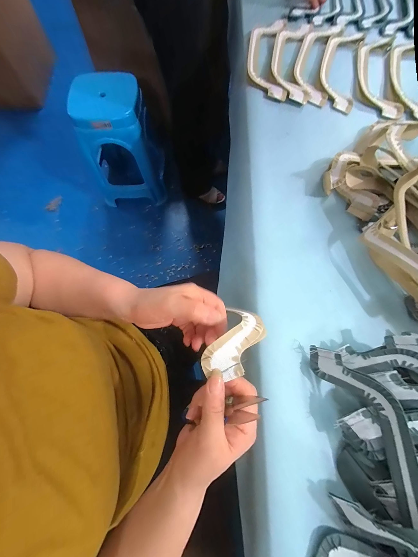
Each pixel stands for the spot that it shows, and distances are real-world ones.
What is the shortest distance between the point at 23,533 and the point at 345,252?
464 mm

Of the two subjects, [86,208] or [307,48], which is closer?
[307,48]

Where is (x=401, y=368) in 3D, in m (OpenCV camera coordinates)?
(0.232, 0.109, 0.251)

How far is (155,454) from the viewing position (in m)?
0.317

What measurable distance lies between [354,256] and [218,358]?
28.7 cm

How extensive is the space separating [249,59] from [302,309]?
557mm

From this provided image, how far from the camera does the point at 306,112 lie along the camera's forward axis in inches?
17.33

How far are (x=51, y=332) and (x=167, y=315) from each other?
0.122 m

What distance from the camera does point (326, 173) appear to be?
1.191 feet

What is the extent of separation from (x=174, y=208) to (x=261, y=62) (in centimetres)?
80.7

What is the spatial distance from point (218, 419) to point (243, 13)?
1000mm

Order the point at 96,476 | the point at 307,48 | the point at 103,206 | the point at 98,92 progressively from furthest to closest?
the point at 103,206, the point at 98,92, the point at 307,48, the point at 96,476

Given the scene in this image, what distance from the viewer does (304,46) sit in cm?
49.4

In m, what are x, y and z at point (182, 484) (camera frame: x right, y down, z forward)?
(-0.024, 0.187, 0.186)

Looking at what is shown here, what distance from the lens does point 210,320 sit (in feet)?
0.690

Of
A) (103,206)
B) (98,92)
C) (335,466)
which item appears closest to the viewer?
(335,466)

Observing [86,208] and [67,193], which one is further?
[67,193]

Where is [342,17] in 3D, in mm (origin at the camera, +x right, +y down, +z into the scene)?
(333, -652, 534)

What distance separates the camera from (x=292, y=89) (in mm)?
437

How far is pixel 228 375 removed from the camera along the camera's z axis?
0.204 m

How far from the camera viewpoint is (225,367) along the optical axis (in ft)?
0.674

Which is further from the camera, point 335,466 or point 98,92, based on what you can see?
point 98,92

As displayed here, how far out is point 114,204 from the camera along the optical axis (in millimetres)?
1163
